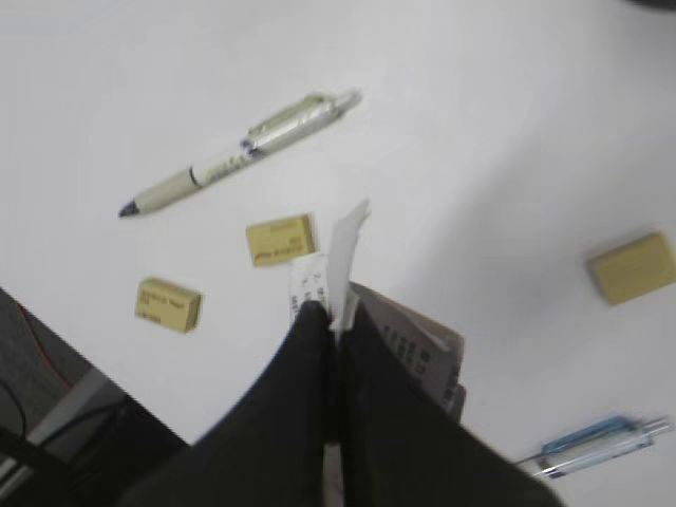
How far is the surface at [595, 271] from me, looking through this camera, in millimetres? Approx. 231 millimetres
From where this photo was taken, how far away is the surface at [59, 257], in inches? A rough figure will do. Approx. 12 inches
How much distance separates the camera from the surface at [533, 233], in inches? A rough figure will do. Approx. 9 inches
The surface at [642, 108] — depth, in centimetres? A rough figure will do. Approx. 22 centimetres
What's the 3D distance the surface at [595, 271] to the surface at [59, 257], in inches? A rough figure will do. Approx. 11 inches
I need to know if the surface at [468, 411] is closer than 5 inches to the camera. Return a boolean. False
